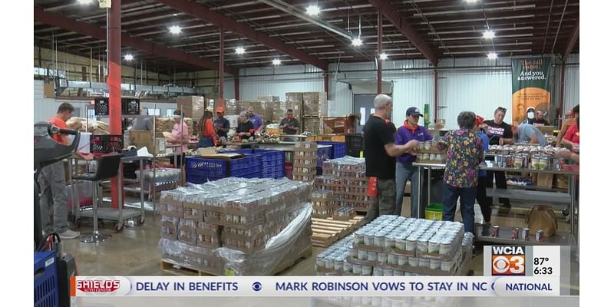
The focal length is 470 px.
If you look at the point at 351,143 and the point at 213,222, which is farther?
the point at 351,143

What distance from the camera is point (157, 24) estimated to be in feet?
43.1

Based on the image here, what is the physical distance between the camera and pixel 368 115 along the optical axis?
18172 millimetres

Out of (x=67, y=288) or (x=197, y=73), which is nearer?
(x=67, y=288)

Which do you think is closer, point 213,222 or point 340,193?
point 213,222

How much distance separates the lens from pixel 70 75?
53.0 ft

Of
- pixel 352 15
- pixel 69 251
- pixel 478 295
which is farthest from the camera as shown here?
pixel 352 15

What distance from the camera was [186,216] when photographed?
13.1ft

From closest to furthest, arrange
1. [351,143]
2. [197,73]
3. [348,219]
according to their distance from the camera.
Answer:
[348,219] → [351,143] → [197,73]

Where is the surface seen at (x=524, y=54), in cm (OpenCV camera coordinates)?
(745, -338, 1600)

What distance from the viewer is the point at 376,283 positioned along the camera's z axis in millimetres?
3223

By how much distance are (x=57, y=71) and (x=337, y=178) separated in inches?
442

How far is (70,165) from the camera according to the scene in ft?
18.2

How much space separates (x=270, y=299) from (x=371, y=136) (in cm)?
189

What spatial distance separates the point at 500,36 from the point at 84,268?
12.9m

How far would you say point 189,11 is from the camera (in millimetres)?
10750

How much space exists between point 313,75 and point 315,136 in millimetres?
8275

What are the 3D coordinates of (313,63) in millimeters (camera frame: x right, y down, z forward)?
(248, -3430, 17781)

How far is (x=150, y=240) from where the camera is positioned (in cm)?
523

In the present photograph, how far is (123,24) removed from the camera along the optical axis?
13273mm

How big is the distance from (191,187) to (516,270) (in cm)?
289

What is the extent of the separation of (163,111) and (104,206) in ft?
33.7

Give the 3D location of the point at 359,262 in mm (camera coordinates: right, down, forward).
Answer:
(371, 772, 3301)
